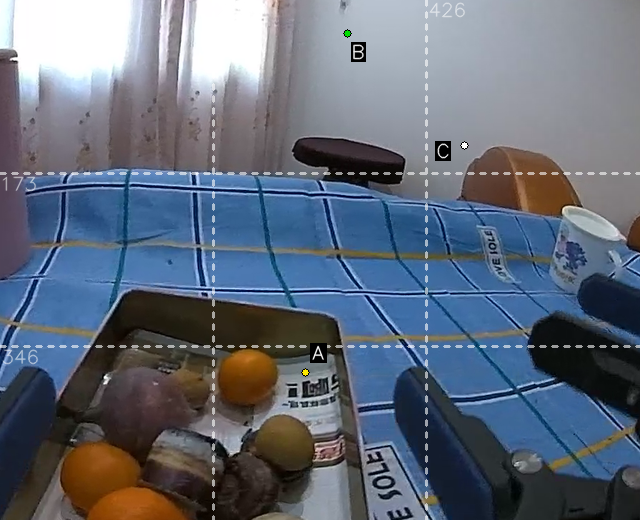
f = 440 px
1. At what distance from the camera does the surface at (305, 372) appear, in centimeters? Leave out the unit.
29.8
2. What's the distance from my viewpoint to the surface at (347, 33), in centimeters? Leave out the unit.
243.3
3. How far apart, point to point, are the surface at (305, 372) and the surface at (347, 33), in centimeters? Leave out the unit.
259.3
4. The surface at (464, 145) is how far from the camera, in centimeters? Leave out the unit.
250.5
